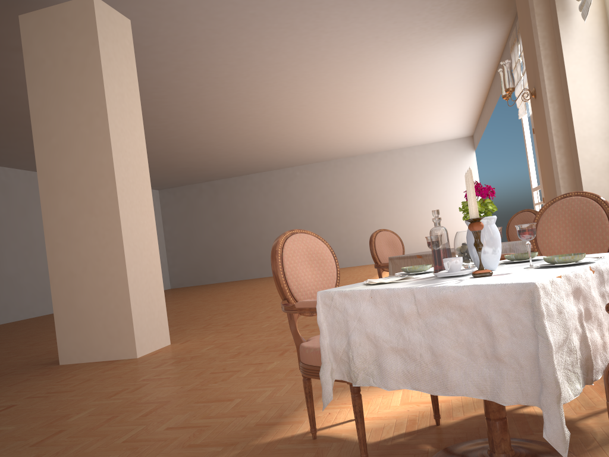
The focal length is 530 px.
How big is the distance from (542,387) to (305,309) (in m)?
1.03

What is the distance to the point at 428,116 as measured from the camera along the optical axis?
14.4 m

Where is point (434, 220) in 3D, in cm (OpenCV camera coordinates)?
(44, -5, 180)

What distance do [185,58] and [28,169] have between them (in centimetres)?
856

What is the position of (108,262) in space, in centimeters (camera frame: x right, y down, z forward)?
(-193, 27, 520)

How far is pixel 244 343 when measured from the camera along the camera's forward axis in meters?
5.18

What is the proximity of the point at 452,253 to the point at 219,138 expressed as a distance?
35.6 feet

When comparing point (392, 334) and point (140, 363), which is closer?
point (392, 334)

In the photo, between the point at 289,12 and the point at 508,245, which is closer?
the point at 508,245

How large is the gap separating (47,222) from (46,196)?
0.26 metres

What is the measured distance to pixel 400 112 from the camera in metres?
13.5

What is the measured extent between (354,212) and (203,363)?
602 inches

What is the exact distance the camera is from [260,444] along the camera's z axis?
7.67 feet

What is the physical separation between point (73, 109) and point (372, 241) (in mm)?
3257

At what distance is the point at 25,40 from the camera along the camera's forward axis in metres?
5.43

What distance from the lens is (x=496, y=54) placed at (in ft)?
32.6

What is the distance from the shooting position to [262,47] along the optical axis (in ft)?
26.7

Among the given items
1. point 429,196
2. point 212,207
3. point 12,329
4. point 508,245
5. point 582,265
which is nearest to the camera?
point 582,265

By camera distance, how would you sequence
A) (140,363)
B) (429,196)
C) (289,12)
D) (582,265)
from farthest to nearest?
1. (429,196)
2. (289,12)
3. (140,363)
4. (582,265)

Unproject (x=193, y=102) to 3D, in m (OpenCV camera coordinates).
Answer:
(-2.19, -2.61, 10.41)

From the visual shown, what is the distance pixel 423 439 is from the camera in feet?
7.03

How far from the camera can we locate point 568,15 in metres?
4.21

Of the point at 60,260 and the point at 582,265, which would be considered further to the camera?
the point at 60,260
